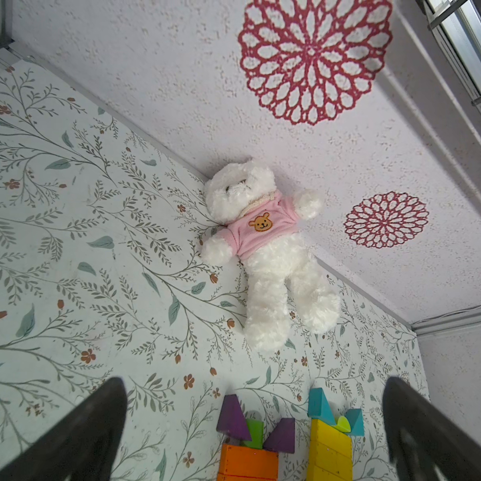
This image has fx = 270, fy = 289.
Centering the tool tip on the small orange bar located at (251, 463) calls for a sideways translation of 0.009 meters to the left.
The small orange bar located at (251, 463) lies ahead of the gripper tips, along the gripper axis, by 0.126 meters.
In the wrist camera view, aligning the jaws with the teal triangle located at (318, 409) takes a move of 0.099 meters to the right and 0.352 meters down.
